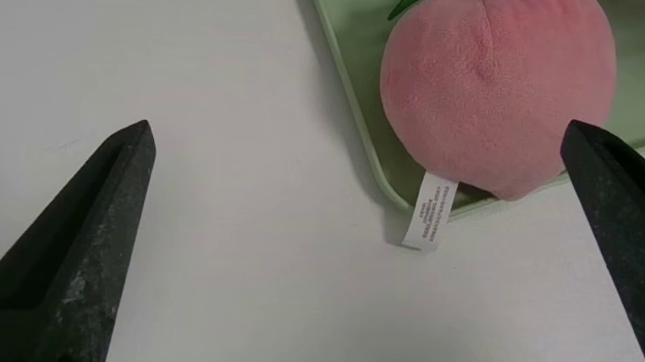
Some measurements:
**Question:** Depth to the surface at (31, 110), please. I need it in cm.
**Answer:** 27.4 cm.

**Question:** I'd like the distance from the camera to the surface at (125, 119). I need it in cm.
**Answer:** 28.3 cm.

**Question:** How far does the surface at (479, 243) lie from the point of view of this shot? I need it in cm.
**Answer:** 31.1 cm.

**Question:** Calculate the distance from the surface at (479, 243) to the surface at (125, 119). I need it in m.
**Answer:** 0.205 m.

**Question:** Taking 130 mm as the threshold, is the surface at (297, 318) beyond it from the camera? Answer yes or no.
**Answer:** Yes.

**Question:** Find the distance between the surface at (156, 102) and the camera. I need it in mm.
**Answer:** 288 mm.

